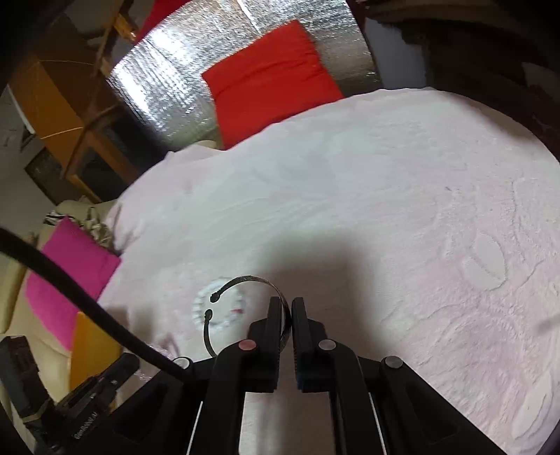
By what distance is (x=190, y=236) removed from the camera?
321 mm

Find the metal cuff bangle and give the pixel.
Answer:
(245, 301)

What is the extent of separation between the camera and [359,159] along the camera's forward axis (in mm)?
242

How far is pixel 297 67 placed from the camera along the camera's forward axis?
47.3 cm

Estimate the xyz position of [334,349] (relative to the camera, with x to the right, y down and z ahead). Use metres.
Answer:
(0.020, 0.040, 0.075)

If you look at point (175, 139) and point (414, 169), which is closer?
point (414, 169)

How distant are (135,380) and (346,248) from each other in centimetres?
32.5

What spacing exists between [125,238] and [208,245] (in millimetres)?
482

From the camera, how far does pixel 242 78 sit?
53.0 centimetres

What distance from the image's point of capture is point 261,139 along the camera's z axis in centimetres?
42.3

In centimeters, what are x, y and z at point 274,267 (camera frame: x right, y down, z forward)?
(-0.8, 2.1, 20.3)

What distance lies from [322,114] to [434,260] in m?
0.387

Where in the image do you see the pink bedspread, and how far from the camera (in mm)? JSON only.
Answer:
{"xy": [385, 210], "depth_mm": 185}

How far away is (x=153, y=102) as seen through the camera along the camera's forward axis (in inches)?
25.75

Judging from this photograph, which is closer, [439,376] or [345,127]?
[439,376]

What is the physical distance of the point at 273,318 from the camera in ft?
0.329

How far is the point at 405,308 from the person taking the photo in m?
0.132

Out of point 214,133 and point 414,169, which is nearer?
point 414,169

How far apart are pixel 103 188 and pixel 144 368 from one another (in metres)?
1.030
